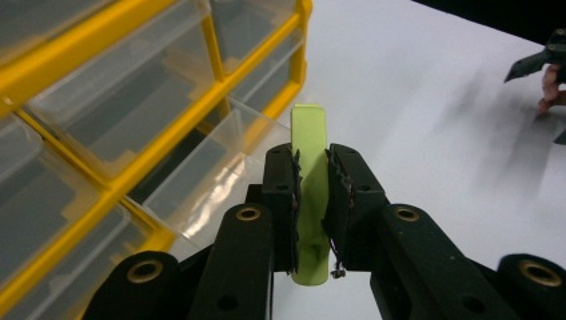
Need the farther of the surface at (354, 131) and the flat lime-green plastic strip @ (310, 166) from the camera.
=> My answer is the surface at (354, 131).
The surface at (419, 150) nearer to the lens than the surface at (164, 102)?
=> nope
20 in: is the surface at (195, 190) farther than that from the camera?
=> nope
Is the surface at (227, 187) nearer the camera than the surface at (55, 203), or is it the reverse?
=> I'd say the surface at (55, 203).
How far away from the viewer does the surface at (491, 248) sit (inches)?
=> Close to 11.6 in.
